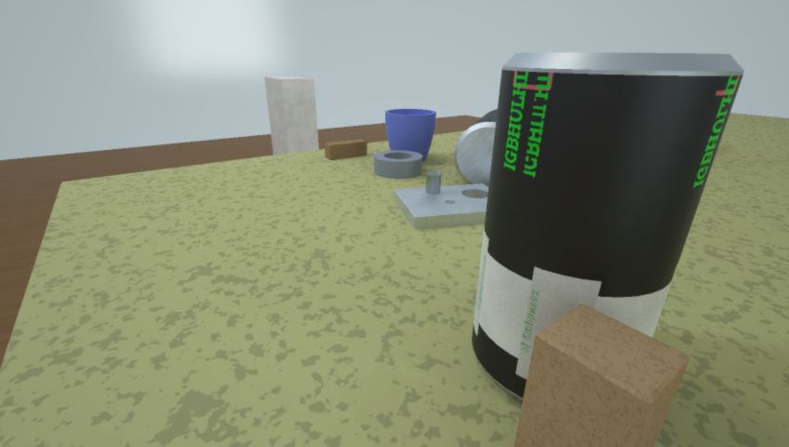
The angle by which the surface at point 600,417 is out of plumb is 0 deg.
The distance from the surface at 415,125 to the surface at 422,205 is 16.6 centimeters.
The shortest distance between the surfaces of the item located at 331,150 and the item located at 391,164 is 6.0 centimeters.
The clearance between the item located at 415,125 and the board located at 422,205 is 11.6 centimeters.
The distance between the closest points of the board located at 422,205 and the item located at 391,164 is 6.3 centimeters.
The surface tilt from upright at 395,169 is 0 deg.
